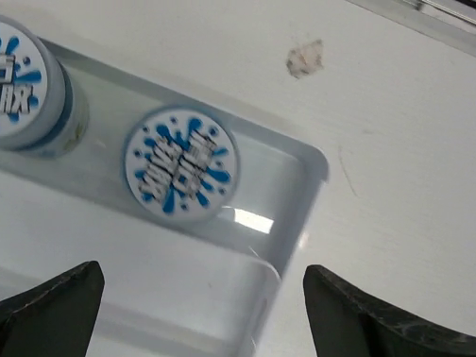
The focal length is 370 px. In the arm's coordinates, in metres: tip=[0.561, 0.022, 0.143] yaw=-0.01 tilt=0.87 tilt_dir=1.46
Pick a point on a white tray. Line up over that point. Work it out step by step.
White tray: at (187, 301)
Spot straight below the gripper: (189, 250)
Gap right in the image ≈ -0.001 m
Gap up in the image ≈ -0.037 m
Image right, in the arm's axes = (cos(yaw), sin(yaw)) = (cos(-0.01), sin(-0.01)) = (1.000, -0.010)
Image up, in the arm's axes = (-sin(yaw), cos(yaw)) = (0.010, 1.000)
Move = gap right · image right + gap up · image up = -0.001 · (1.000, -0.010) + (-0.037) · (0.010, 1.000) = (-0.001, -0.037) m
New position = tip + move = (0.561, 0.022) + (-0.001, -0.037) = (0.560, -0.015) m
Length of the move = √((-0.001)² + (-0.037)²) = 0.037 m
Lined up to begin with (within 0.02 m)? 0.037 ≥ 0.02, so no
